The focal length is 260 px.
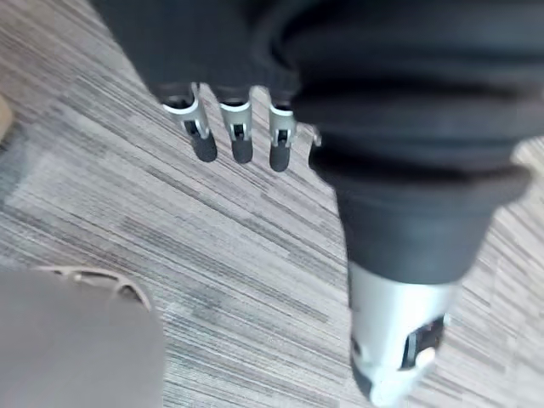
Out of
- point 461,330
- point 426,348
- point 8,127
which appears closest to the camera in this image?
point 426,348

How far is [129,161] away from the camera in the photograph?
502mm

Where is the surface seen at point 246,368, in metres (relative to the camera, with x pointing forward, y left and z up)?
(0.554, 0.072, -0.337)

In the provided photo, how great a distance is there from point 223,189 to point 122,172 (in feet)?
0.64

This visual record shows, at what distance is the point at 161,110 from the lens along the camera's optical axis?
53.5 cm

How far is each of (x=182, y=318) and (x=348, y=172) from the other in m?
0.54

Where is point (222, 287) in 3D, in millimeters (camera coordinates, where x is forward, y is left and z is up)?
(549, 122, -162)

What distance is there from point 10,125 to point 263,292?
0.56 m

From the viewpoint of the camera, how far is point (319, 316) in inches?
24.86

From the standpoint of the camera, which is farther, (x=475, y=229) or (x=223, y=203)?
(x=223, y=203)

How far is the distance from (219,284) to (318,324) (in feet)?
0.87

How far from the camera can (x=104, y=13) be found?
0.07 m

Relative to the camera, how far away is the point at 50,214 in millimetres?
445

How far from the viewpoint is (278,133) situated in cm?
17.2

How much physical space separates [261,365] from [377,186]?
61.1cm

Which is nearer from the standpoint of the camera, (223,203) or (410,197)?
(410,197)

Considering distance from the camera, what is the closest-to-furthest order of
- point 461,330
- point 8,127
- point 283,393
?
point 8,127, point 283,393, point 461,330

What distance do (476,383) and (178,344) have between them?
0.95 metres

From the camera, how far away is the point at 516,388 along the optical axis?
91.4cm

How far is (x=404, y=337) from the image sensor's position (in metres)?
0.13

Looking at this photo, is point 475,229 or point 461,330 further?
point 461,330

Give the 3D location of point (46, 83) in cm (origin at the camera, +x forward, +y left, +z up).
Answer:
(46.0, 42.2, 23.3)

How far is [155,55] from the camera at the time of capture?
0.266 feet
